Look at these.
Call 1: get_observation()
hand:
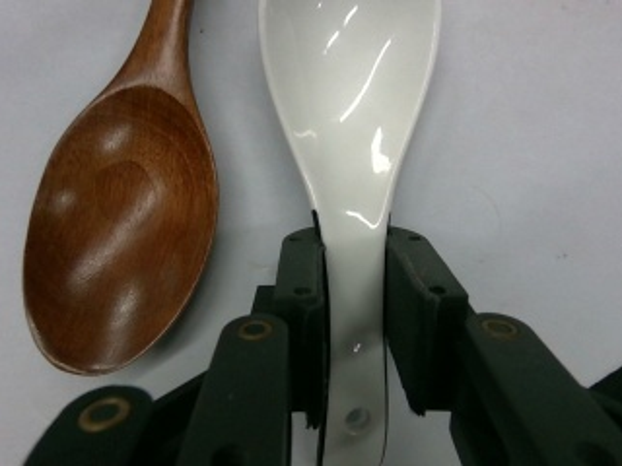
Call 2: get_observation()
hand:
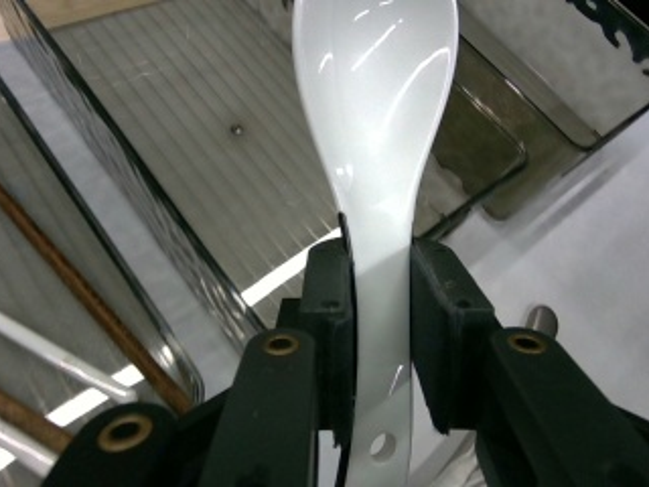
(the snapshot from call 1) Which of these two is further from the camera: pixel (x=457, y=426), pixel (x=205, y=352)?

pixel (x=205, y=352)

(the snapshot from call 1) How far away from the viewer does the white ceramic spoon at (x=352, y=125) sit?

Close to 0.088 metres.

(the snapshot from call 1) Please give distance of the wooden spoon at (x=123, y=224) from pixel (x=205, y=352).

It comes to 0.038 metres.

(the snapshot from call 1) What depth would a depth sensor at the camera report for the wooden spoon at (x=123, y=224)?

Maybe 0.101 metres.

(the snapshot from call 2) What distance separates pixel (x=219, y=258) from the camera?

Maybe 0.232 metres.

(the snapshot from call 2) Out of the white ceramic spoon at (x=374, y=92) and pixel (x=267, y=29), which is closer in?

The white ceramic spoon at (x=374, y=92) sits closer.

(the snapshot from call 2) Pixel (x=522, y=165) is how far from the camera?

Approximately 0.201 metres.

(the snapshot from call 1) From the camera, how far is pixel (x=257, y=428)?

0.048 metres or so.

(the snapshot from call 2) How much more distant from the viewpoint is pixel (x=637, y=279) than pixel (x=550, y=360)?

0.229 metres behind.

